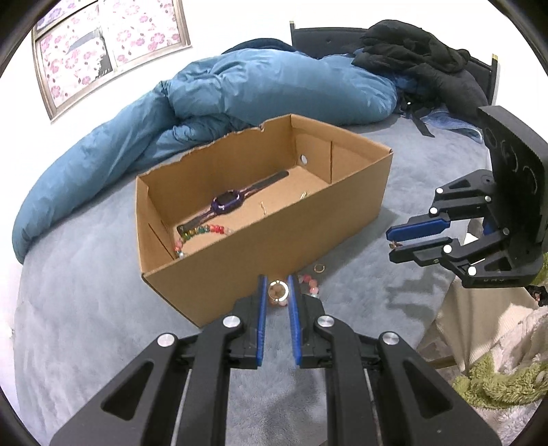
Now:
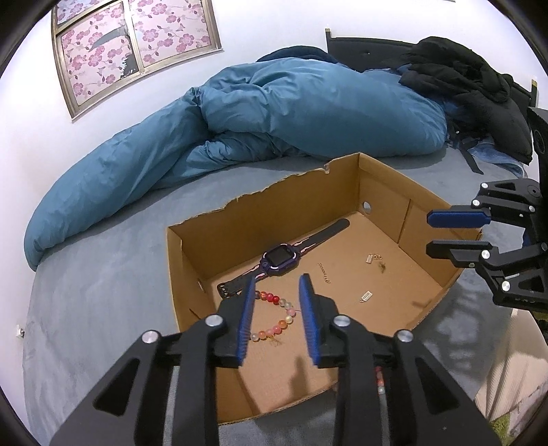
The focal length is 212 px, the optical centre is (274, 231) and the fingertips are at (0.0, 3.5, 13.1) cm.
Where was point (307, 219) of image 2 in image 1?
[251, 171]
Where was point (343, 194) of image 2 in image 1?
[281, 150]
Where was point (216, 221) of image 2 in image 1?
[175, 172]
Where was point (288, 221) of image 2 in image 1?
[234, 173]
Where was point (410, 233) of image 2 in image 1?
[337, 170]
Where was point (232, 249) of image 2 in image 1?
[188, 196]
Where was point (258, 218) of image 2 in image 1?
[207, 168]
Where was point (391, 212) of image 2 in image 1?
[321, 157]
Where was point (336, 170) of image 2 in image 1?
[270, 129]
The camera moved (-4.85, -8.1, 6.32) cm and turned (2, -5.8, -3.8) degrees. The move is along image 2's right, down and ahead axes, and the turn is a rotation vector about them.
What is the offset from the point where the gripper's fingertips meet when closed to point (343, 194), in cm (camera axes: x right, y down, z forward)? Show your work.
Match in image 1: (281, 150)
Lens distortion: too large to triangulate
Estimated depth ≈ 32.3 cm
Right of the camera ≈ 11.1 cm
Down from the camera ≈ -5.9 cm
From the fingertips = (right, down, depth) - fingertips = (11.1, -5.9, 32.3) - (0.0, 3.5, 13.1) = (11.1, -9.4, 19.2) cm
If I closed now, would that point be between the fingertips? no
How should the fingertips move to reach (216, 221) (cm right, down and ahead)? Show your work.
Match in image 1: (175, 172)
Lens distortion: too large to triangulate
Estimated depth ≈ 25.3 cm
Right of the camera = (x - centre x) · depth / focal length = (216 - 274) · 25.3 / 212 = -6.9 cm
Down from the camera = (y - centre y) · depth / focal length = (221 - 231) · 25.3 / 212 = -1.2 cm
From the fingertips = (right, down, depth) - fingertips = (-6.9, -1.2, 25.3) - (0.0, 3.5, 13.1) = (-6.9, -4.7, 12.2) cm
If I closed now, would that point be between the fingertips? no
